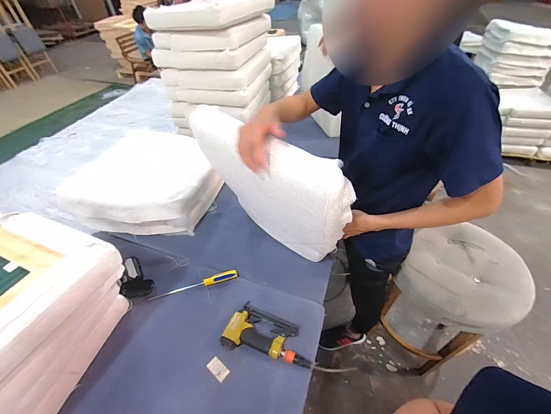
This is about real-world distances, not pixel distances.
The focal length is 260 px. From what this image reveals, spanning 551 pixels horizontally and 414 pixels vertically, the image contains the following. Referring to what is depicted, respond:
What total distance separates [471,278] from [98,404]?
1208mm

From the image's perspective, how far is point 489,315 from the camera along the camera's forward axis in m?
0.820

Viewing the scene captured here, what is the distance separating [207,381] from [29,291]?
470 millimetres

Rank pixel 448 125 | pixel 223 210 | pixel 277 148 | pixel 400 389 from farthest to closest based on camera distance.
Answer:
pixel 400 389
pixel 223 210
pixel 277 148
pixel 448 125

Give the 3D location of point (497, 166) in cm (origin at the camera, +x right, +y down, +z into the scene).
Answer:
(42.2, -7.7, 48.8)

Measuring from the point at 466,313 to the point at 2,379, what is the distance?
1.201 meters

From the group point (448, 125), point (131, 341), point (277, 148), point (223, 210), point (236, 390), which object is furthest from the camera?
point (223, 210)

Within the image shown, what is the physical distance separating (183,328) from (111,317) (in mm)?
208

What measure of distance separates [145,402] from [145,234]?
0.562 m

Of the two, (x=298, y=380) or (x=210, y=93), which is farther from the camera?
(x=210, y=93)

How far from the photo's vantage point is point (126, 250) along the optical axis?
98.5cm

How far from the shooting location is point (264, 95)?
1610mm

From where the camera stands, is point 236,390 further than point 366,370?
No

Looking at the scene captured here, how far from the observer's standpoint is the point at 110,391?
2.211 feet

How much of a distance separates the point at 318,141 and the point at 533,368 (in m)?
1.685

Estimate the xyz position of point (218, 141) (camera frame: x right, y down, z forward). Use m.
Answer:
(-0.152, -0.174, 0.683)

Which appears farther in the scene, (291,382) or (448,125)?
(291,382)

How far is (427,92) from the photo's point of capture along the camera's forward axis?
0.477 m

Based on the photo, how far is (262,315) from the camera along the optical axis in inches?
31.42

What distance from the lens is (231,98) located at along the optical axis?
1309mm

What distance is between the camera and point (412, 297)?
967 millimetres

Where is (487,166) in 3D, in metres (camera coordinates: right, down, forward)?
(0.401, -0.077, 0.487)

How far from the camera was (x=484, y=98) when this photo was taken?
424 mm
